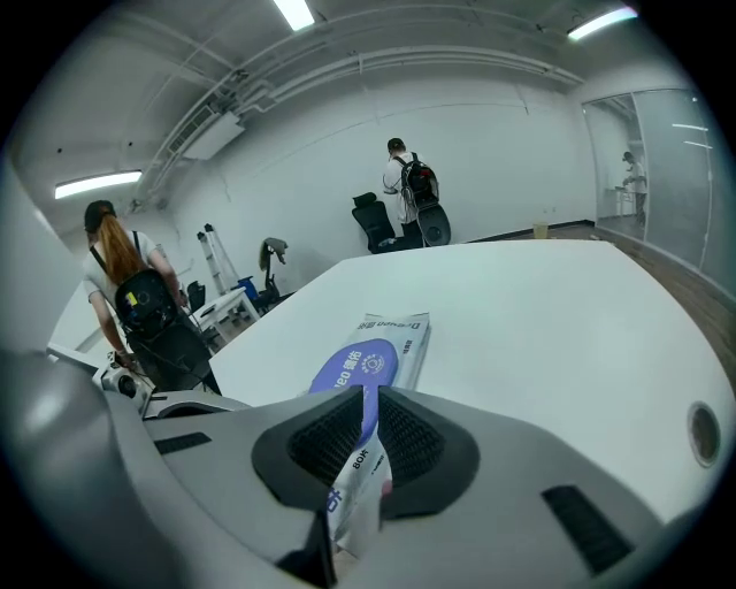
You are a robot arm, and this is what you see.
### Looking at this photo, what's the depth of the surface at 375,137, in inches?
68.6 inches

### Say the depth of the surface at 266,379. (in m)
0.249 meters

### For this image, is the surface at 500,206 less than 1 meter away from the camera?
no

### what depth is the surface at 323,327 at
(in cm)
34.0 centimeters

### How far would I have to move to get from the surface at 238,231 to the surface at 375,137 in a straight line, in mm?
2494 millimeters

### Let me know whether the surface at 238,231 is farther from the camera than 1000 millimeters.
yes

